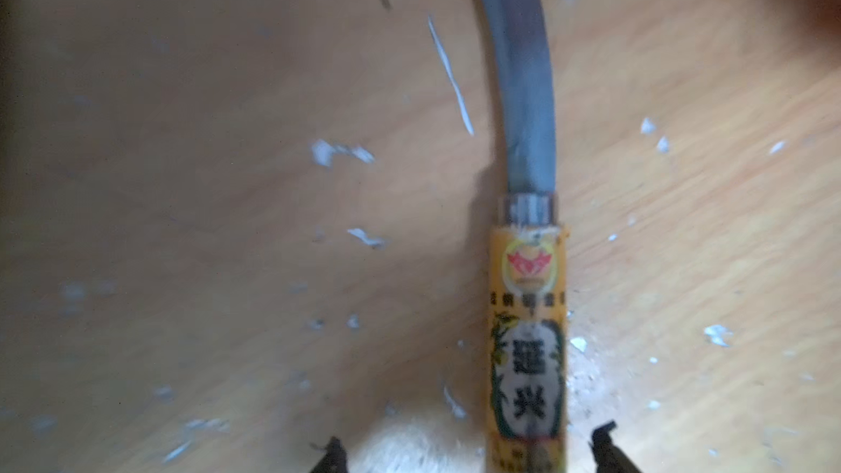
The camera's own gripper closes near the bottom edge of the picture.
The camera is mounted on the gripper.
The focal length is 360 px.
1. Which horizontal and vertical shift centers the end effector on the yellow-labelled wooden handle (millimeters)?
right: 15 mm and up: 29 mm
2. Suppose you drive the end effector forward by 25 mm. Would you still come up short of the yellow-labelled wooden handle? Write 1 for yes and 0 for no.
0
